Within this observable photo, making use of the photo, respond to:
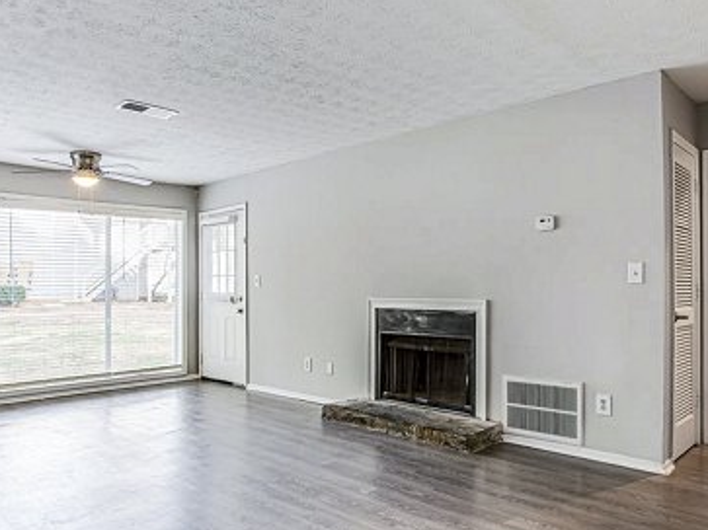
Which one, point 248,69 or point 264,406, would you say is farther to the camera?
point 264,406

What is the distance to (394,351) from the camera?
520 cm

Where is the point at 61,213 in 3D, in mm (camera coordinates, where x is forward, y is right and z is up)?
(6338, -3234, 564)

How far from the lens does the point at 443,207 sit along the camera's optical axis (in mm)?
4818

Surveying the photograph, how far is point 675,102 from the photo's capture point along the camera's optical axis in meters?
3.99

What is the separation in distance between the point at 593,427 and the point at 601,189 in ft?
5.19

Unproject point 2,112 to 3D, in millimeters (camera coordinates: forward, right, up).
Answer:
(4203, -2565, 1112)

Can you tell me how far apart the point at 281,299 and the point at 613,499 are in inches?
153

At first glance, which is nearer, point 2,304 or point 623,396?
point 623,396

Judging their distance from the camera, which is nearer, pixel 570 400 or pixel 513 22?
pixel 513 22

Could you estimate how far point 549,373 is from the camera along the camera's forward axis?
4139mm

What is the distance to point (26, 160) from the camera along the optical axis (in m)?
5.74

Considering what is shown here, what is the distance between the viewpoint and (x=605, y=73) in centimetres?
376

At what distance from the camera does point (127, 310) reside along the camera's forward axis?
6852 mm

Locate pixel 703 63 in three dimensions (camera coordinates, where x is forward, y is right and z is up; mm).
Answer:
(3634, 2077, 1197)

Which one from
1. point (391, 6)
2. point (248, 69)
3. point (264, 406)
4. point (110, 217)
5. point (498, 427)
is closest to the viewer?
point (391, 6)

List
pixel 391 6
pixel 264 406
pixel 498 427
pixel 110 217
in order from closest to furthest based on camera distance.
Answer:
pixel 391 6 → pixel 498 427 → pixel 264 406 → pixel 110 217

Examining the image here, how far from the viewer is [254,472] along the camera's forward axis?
3.55m

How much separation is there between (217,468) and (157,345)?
385 cm

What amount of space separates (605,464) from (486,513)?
128 cm

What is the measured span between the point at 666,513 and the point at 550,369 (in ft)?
4.23

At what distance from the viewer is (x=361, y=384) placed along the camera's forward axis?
541cm

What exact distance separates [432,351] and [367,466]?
143cm
